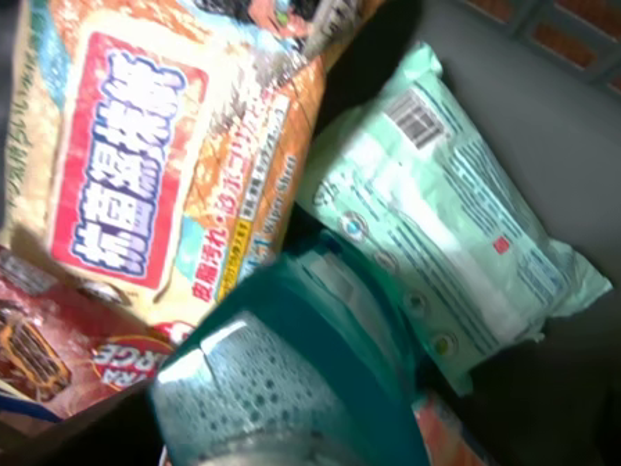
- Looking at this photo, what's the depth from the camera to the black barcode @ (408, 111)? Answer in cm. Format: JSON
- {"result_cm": 17.4}
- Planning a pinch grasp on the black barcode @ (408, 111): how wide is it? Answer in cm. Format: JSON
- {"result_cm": 1.4}
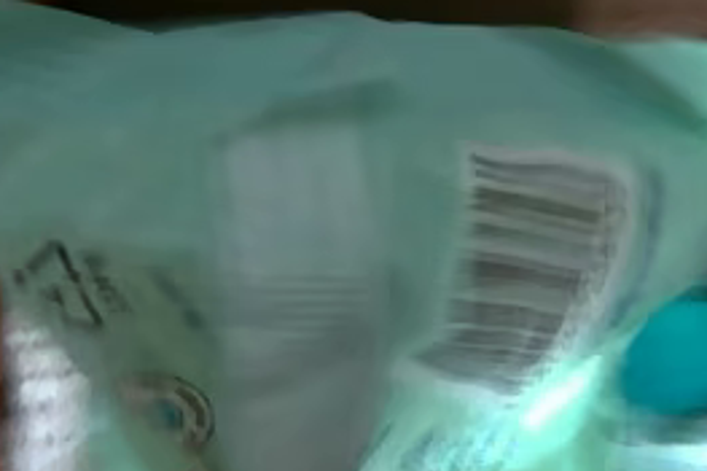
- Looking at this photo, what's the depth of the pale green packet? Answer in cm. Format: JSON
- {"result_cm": 8.9}
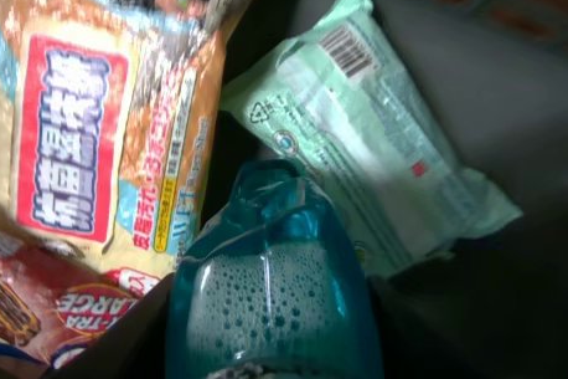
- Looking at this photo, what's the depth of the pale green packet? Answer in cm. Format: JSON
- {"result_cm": 17.2}
